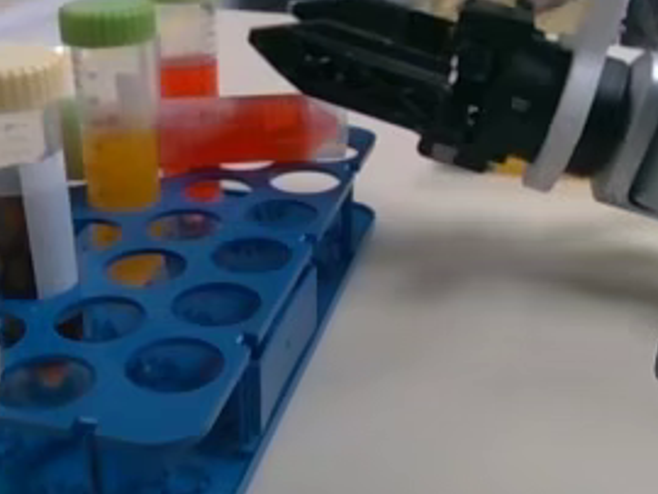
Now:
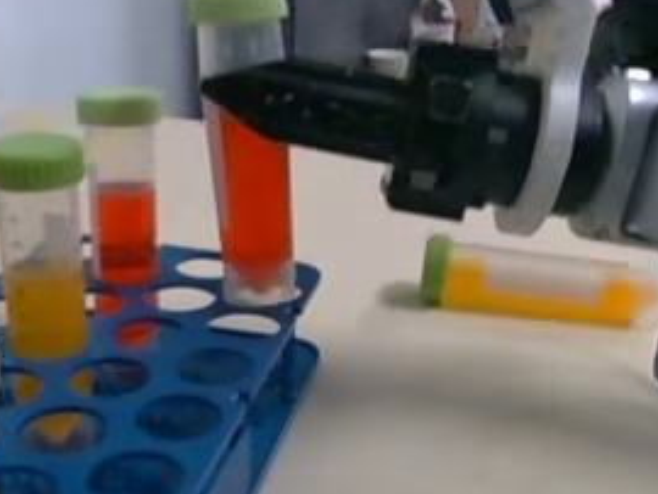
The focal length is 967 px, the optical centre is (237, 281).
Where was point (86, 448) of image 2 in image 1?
[167, 282]
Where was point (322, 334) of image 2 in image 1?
[379, 191]
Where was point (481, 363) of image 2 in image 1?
[530, 224]
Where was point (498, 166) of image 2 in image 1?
moved
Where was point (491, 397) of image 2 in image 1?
[540, 252]
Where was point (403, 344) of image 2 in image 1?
[455, 208]
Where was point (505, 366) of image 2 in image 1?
[554, 226]
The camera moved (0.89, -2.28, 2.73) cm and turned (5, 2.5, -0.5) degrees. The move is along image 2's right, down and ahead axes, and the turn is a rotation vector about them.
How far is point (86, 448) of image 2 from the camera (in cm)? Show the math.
Match in image 1: (167, 282)
Lens distortion: small
Without the rotation = (167, 282) rotated by (-5, -2.5, 0.5) degrees = (124, 366)
Parallax in y = 366 - 448 = -82 px
Pixels from centre = 366 - 281 = 85 px
Depth = (focal length · move down - pixels from centre · move ahead) / parallax = (967 · (-2.28) - 85 · 2.73) / (-82) = (-2204.76 - 232.05) / (-82) = -2436.81 / (-82) = 29.7 cm
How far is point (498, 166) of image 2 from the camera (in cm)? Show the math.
Match in image 1: it moved, so can't triangulate
Estimated depth ≈ 32.8 cm
